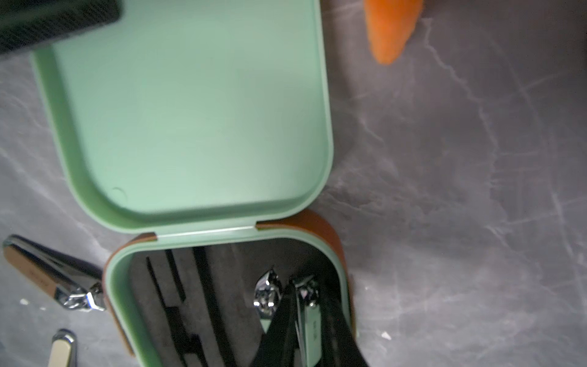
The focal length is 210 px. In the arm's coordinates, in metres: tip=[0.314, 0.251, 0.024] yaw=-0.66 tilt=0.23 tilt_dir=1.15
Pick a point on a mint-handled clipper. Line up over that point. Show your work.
Mint-handled clipper: pixel (313, 327)
Going straight down, the gripper lands at: (298, 298)
Gap right in the picture ≈ 0.007 m
Gap up in the picture ≈ -0.004 m
Picture right, in the arm's axes = (cos(yaw), sin(yaw)) = (cos(-0.66), sin(-0.66)) = (0.790, -0.613)
Picture up, in the arm's axes = (-sin(yaw), cos(yaw)) = (0.613, 0.790)
Move = gap right × picture right + gap up × picture up = 0.007 × (0.790, -0.613) + (-0.004) × (0.613, 0.790) = (0.003, -0.007) m
Goal = tip + move = (0.314, 0.251) + (0.003, -0.007) = (0.317, 0.244) m
Distance to move = √(0.003² + (-0.007)²) = 0.008 m
Already lined up (within 0.02 m)? 0.008 < 0.02, so yes
